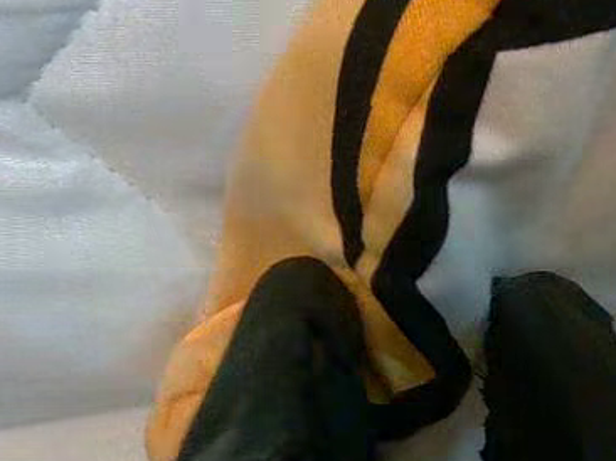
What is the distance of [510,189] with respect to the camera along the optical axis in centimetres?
8.4

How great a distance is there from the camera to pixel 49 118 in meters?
0.099

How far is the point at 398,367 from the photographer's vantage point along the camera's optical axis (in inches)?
3.72

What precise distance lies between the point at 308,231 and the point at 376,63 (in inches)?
0.96

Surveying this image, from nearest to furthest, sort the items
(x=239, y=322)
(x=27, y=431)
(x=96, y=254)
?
(x=239, y=322), (x=96, y=254), (x=27, y=431)

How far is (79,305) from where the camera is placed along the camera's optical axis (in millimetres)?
110

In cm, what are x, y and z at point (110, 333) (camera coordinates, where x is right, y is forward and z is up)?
(-3.2, 11.2, -1.7)

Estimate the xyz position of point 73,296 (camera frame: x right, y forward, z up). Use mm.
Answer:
(-37, 109, -10)

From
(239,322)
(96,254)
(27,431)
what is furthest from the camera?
(27,431)

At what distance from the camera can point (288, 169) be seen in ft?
0.296

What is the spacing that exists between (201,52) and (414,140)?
31mm

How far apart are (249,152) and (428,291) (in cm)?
3.0

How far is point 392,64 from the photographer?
0.081 metres

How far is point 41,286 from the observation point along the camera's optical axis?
108mm

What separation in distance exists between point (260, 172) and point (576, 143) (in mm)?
41

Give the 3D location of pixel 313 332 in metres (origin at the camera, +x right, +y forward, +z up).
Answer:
(0.001, 0.076, -0.011)

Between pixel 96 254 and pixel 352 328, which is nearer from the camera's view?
pixel 352 328

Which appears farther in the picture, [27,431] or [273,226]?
[27,431]

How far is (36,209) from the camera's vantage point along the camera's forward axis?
0.341 feet

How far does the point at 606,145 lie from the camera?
0.265ft

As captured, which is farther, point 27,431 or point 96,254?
point 27,431

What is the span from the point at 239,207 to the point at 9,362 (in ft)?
0.170
